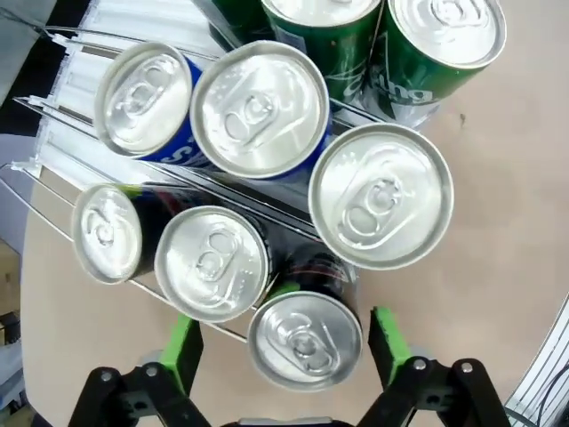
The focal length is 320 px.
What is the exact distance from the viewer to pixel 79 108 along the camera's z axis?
275 millimetres

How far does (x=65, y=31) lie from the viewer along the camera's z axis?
0.270 m

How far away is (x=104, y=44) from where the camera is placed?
0.871 feet

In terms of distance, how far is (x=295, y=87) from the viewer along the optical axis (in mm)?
109

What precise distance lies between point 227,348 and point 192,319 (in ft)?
0.510

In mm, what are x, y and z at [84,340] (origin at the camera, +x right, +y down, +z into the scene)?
(-238, 146, 309)

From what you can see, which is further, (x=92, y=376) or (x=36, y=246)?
(x=36, y=246)

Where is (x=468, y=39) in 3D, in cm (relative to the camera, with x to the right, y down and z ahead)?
(7.1, -6.9, 9.7)

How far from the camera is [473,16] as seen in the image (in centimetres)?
9.5

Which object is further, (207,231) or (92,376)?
(207,231)

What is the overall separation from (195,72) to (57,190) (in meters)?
0.281

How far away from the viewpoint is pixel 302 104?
0.109 metres

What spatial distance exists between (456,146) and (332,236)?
7.21 inches

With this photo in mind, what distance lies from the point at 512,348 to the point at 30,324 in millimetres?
584

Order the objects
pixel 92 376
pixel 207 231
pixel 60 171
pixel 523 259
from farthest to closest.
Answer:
1. pixel 60 171
2. pixel 523 259
3. pixel 207 231
4. pixel 92 376

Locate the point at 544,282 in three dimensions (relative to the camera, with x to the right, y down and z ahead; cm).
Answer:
(24.4, 6.1, 22.6)

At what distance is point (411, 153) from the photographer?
0.346 ft

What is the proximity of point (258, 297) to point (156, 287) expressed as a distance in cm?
18.4

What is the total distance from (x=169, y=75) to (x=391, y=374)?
14.5 cm

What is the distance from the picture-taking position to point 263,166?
113mm

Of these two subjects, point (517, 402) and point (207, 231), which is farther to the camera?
point (517, 402)

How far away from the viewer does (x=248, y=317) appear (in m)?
0.272

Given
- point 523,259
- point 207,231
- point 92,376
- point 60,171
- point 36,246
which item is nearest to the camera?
point 92,376
